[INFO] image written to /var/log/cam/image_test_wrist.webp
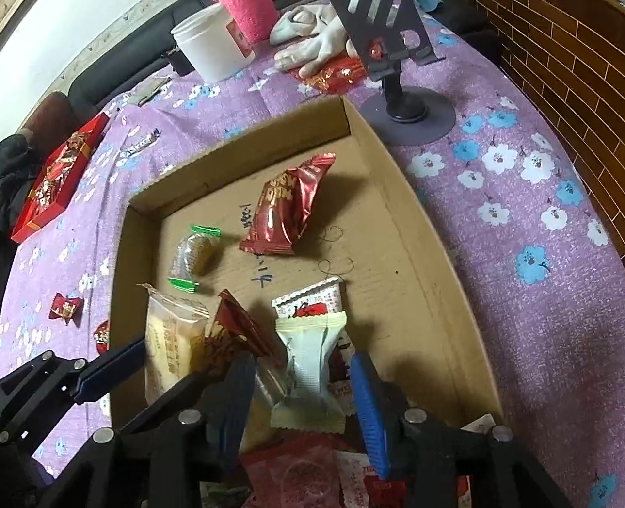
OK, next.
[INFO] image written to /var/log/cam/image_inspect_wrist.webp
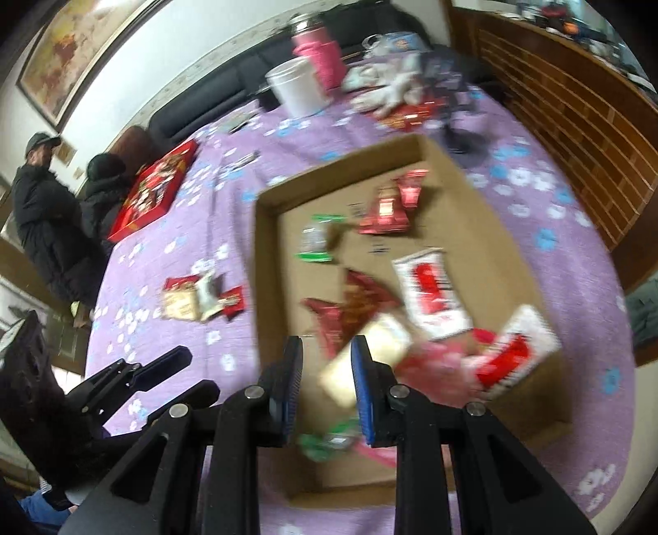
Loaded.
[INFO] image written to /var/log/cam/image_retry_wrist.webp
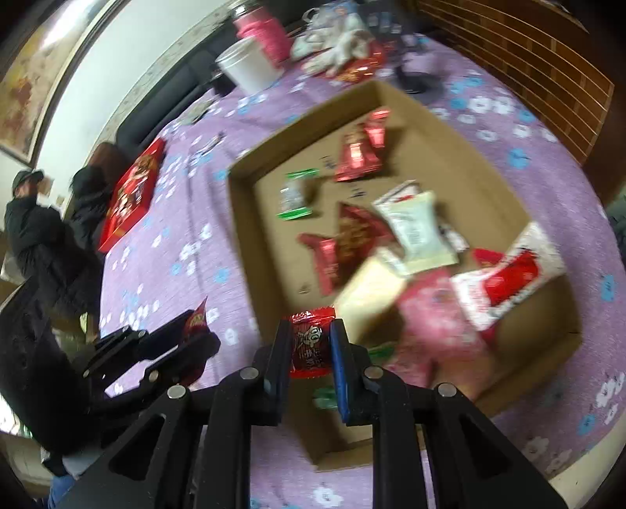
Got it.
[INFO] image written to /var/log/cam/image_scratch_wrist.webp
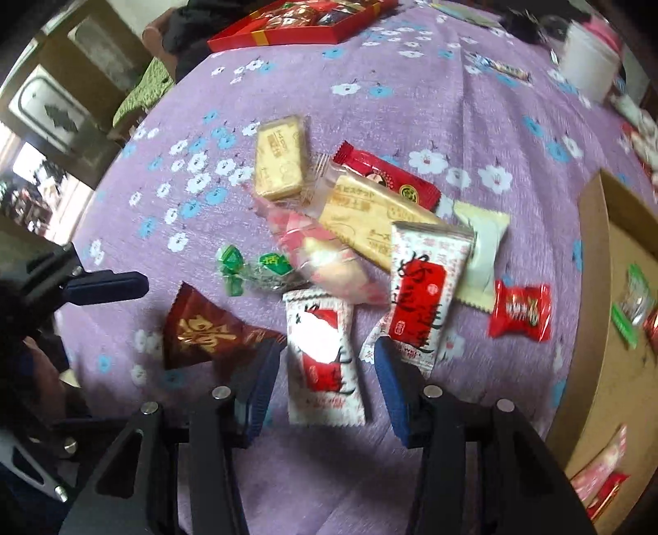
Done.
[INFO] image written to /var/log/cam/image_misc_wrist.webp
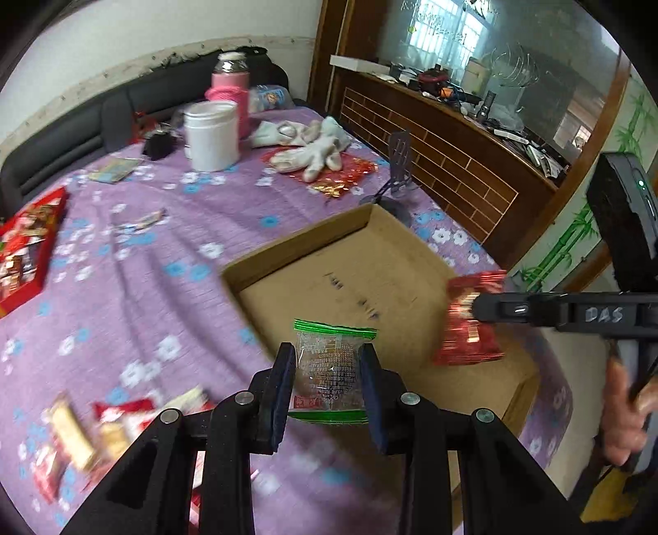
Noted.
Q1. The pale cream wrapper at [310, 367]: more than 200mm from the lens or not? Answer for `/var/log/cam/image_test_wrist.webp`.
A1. no

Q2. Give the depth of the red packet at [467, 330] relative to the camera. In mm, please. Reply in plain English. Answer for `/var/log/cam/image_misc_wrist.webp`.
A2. The red packet at [467, 330] lies at roughly 154mm from the camera.

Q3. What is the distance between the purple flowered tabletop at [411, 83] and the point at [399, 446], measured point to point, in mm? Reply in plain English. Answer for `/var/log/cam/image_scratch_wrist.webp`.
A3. Going straight from the purple flowered tabletop at [411, 83] to the point at [399, 446] covers 277mm.

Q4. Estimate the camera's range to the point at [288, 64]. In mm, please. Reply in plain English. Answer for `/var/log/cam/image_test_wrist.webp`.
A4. The range from the camera to the point at [288, 64] is 300mm.

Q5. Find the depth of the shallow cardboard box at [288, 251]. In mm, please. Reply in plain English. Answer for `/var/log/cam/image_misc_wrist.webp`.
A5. The shallow cardboard box at [288, 251] has a depth from the camera of 258mm.

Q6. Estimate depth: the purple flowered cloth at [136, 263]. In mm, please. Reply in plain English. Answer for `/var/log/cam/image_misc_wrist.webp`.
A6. The purple flowered cloth at [136, 263] sits 237mm from the camera.

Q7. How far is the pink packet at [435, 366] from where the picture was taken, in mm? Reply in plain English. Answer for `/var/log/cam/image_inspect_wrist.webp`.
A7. Measured from the camera, the pink packet at [435, 366] is 150mm away.

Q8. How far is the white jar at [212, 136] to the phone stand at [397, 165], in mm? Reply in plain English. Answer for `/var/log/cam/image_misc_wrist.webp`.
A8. From the white jar at [212, 136] to the phone stand at [397, 165] it is 272mm.

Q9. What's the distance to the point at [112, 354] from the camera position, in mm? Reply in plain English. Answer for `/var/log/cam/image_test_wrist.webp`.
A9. The point at [112, 354] lies at roughly 121mm from the camera.

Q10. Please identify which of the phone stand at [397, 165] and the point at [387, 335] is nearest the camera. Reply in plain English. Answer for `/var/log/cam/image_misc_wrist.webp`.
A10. Comparing the phone stand at [397, 165] and the point at [387, 335], the smaller distance from the camera belongs to the point at [387, 335].

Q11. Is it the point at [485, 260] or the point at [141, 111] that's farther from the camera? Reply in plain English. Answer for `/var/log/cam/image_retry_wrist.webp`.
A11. Comparing the point at [141, 111] and the point at [485, 260], the more distant object is the point at [141, 111].

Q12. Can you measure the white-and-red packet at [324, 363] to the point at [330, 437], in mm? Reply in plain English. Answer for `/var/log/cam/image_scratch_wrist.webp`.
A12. The vector from the white-and-red packet at [324, 363] to the point at [330, 437] has a length of 45mm.

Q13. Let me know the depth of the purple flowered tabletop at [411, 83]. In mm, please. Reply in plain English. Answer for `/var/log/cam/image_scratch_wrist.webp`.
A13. The purple flowered tabletop at [411, 83] sits 171mm from the camera.

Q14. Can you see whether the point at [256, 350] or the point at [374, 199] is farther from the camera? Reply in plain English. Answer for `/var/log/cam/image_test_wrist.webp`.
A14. When the point at [256, 350] and the point at [374, 199] are compared by camera distance, the farther is the point at [374, 199].

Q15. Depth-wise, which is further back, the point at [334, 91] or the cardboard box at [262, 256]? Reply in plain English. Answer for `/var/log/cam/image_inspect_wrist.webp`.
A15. Comparing the point at [334, 91] with the cardboard box at [262, 256], the object at greater depth is the point at [334, 91].

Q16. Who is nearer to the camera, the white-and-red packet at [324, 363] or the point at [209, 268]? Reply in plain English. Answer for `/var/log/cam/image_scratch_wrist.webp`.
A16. Of the white-and-red packet at [324, 363] and the point at [209, 268], the one in front from the camera's view is the white-and-red packet at [324, 363].

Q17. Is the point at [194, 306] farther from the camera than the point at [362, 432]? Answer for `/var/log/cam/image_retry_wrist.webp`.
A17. yes

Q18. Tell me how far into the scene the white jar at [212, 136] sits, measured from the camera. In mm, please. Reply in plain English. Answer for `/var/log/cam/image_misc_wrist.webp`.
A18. Relative to the camera, the white jar at [212, 136] sits at a depth of 307mm.

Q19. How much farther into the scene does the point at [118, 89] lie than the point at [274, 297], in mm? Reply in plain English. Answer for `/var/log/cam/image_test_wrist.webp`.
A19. Relative to the camera, the point at [118, 89] is deeper than the point at [274, 297] by 991mm.

